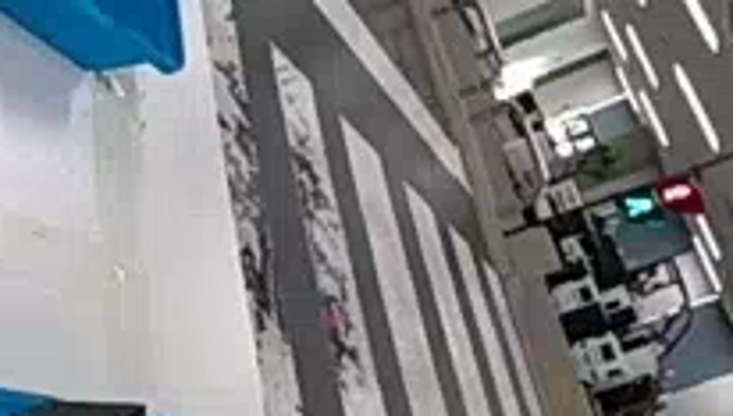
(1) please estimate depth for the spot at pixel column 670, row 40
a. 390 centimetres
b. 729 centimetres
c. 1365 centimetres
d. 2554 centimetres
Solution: b
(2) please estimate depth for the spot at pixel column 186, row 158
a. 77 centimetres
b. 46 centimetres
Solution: a
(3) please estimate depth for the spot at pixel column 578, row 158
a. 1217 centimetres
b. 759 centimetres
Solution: b
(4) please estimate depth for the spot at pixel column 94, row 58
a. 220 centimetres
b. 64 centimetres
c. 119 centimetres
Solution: b
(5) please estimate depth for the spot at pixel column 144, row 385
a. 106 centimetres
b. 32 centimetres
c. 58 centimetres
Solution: c
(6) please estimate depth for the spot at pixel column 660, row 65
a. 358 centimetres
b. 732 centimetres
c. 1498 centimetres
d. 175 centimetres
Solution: b
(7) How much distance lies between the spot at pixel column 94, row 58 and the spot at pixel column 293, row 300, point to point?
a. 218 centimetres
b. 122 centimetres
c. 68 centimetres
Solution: a
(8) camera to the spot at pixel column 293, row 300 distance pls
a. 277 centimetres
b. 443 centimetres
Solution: a
